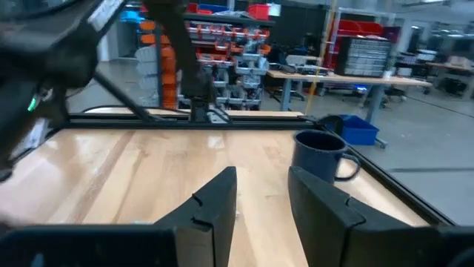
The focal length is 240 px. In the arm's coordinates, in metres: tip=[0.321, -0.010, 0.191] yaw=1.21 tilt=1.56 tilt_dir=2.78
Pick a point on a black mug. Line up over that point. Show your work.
Black mug: at (319, 154)
Where the gripper would land: below the image
Error right in the image ≈ 0.136 m
Error up in the image ≈ 0.282 m
Image right, in the arm's axes = (cos(yaw), sin(yaw)) = (cos(1.21), sin(1.21)) = (0.353, 0.936)
Image up, in the arm's axes = (-sin(yaw), cos(yaw)) = (-0.936, 0.353)
Move = error right * image right + error up * image up = 0.136 * (0.353, 0.936) + 0.282 * (-0.936, 0.353) = (-0.216, 0.227) m
New position = tip + move = (0.321, -0.010) + (-0.216, 0.227) = (0.105, 0.217) m
Length of the move = sqrt((-0.216)^2 + 0.227^2) = 0.313 m
Already lined up (within 0.02 m)? 0.313 >= 0.02, so no
